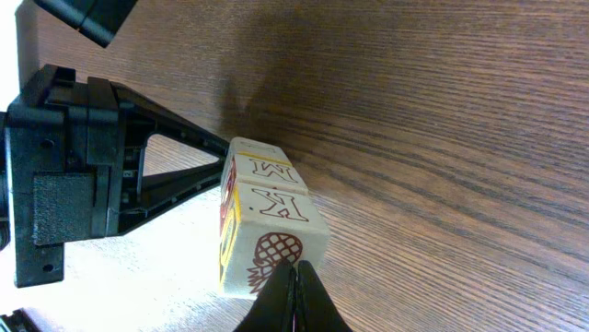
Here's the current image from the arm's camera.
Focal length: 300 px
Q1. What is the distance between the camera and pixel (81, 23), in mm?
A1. 107 millimetres

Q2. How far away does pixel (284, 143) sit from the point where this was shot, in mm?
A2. 178 millimetres

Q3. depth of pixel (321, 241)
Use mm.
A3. 100 millimetres

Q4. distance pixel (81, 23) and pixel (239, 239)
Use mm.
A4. 96 millimetres

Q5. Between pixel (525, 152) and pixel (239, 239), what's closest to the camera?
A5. pixel (239, 239)

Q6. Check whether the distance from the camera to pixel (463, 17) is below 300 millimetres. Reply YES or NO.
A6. YES

